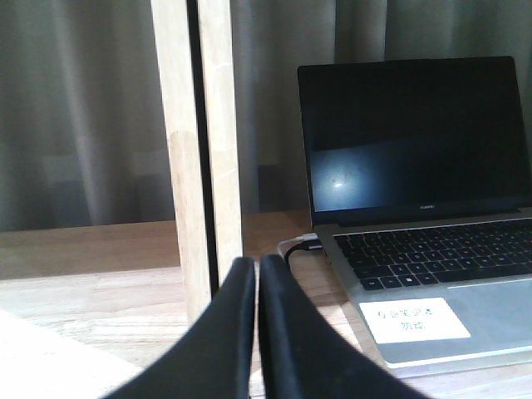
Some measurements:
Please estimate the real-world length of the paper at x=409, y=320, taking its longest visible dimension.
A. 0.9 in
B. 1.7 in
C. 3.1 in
C
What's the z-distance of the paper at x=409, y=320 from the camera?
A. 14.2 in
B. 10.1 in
A
